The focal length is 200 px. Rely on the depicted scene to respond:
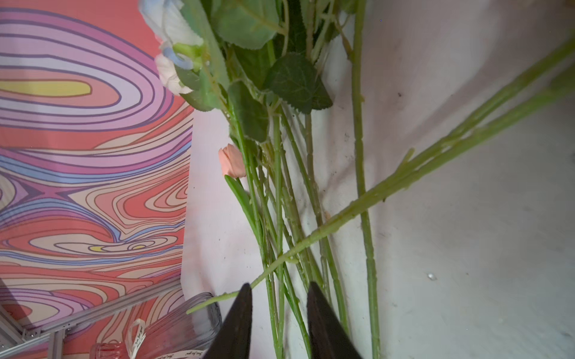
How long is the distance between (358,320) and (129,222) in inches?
25.70

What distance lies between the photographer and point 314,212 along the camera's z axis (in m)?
0.186

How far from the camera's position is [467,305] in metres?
0.106

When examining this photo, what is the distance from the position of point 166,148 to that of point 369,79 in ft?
1.661

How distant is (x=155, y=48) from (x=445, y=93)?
458 millimetres

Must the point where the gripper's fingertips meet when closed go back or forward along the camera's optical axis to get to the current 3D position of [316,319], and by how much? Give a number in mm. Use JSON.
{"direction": "back", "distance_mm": 23}

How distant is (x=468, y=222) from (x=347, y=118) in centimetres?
9.0

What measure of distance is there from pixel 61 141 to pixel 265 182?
0.466 meters

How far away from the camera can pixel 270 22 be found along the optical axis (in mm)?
115

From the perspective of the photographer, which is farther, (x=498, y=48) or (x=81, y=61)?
(x=81, y=61)

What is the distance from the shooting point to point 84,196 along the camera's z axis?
48.3 centimetres

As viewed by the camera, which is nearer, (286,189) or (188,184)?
(286,189)

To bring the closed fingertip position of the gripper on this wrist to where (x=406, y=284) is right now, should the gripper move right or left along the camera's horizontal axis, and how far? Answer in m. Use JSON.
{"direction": "right", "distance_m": 0.085}

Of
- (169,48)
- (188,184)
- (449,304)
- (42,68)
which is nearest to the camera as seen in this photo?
(449,304)

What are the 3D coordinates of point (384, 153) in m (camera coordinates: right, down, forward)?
(0.071, -0.016, 0.130)

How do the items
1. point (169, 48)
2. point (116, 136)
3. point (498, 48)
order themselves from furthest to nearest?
point (116, 136) > point (169, 48) > point (498, 48)

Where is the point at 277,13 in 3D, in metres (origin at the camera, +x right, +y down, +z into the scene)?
(0.001, -0.091, 0.117)

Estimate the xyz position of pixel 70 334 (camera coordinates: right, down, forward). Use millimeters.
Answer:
(-677, 482, 662)

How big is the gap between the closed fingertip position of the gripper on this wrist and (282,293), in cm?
14.8

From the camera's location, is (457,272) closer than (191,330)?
Yes

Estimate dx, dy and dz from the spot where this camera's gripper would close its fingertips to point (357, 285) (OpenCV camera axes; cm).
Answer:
(6.5, 2.7, 6.2)

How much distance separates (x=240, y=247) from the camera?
0.327m

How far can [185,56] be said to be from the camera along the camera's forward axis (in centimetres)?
18.5

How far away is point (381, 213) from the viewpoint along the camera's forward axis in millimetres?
136

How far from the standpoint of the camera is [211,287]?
481mm

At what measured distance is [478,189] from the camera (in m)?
0.098

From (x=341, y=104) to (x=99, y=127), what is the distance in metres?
0.493
